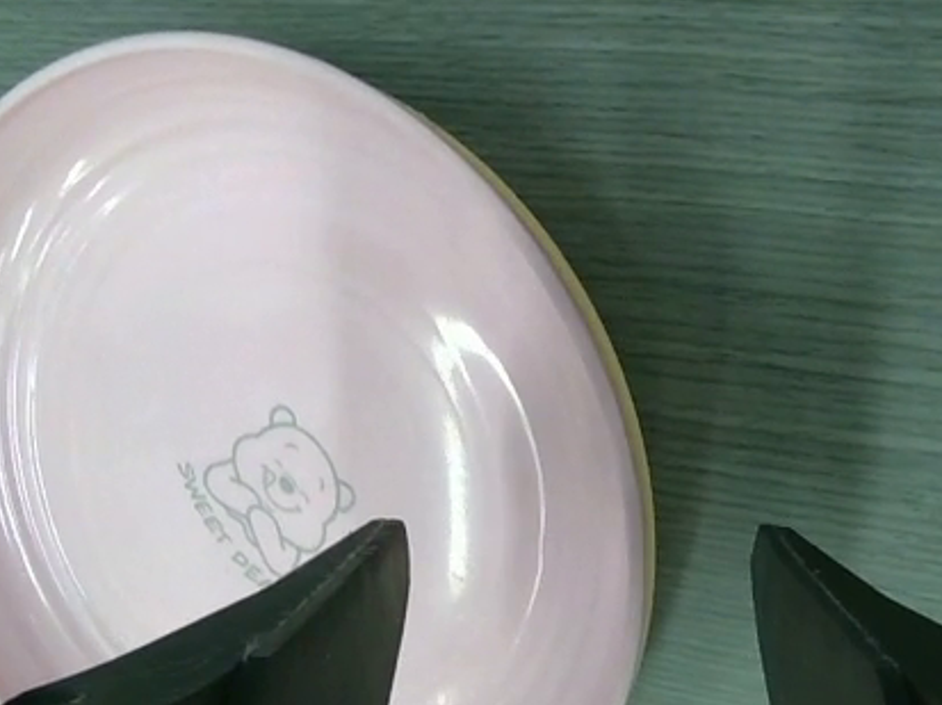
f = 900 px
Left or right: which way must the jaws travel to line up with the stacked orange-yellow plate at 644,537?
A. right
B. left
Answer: A.
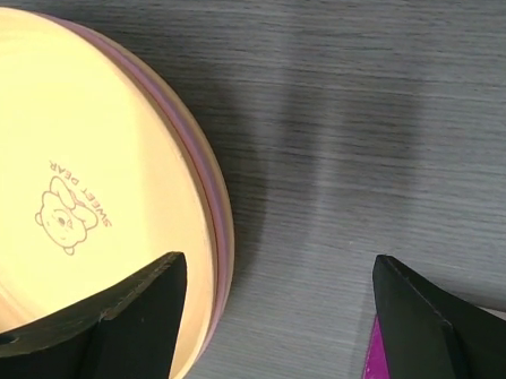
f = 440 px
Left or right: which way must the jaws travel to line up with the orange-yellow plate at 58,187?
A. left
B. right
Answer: A.
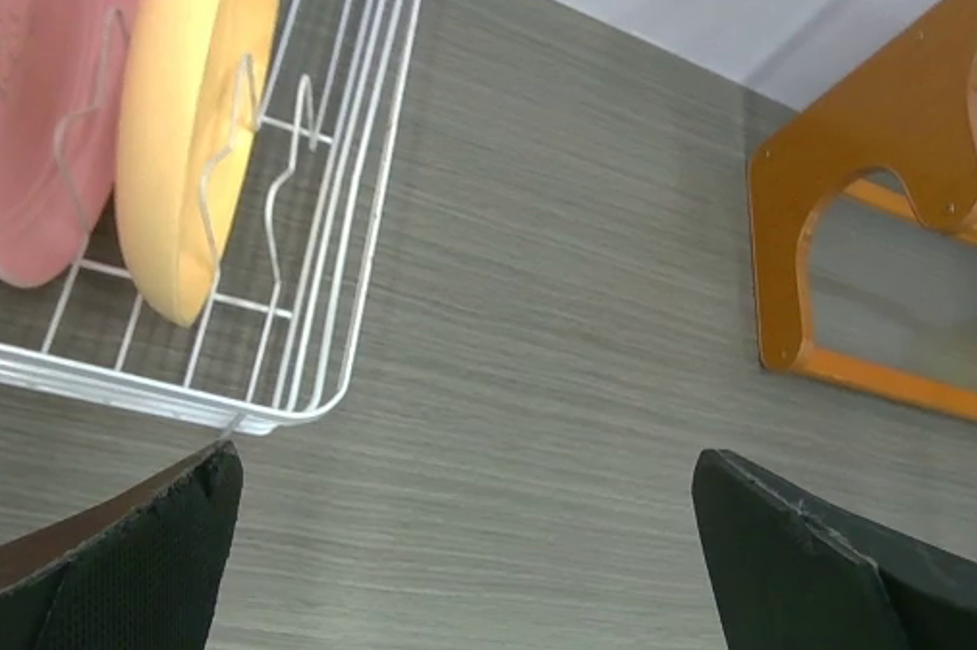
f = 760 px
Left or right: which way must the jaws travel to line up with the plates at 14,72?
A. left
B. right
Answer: A.
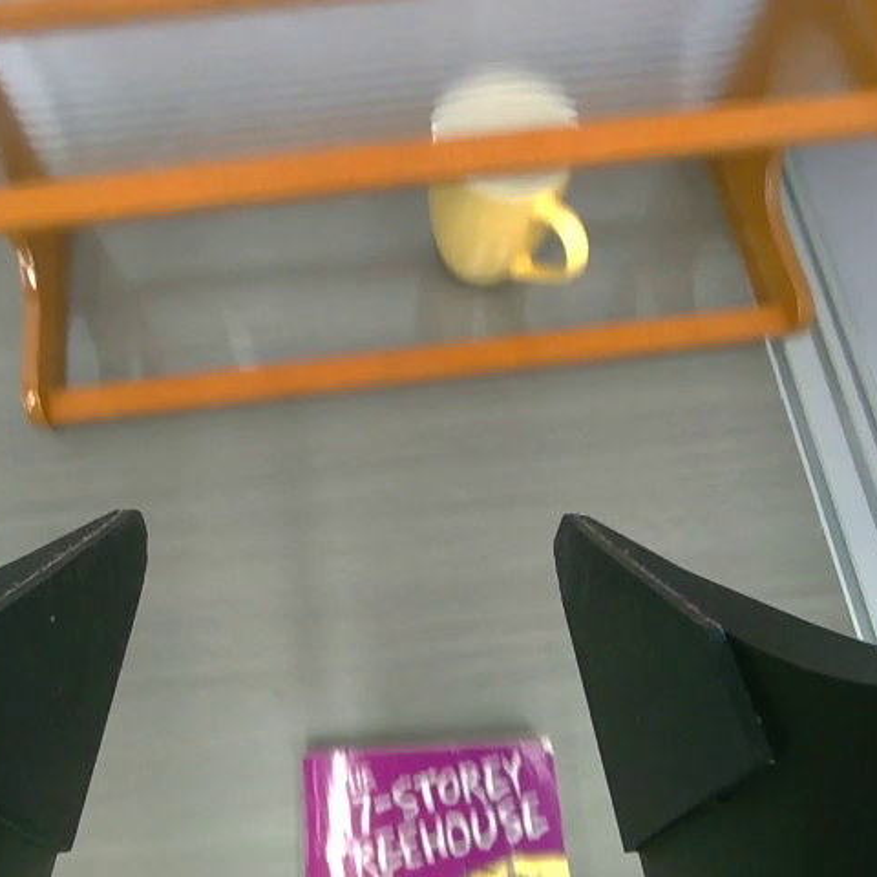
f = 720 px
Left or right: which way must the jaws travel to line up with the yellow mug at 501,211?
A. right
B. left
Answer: A.
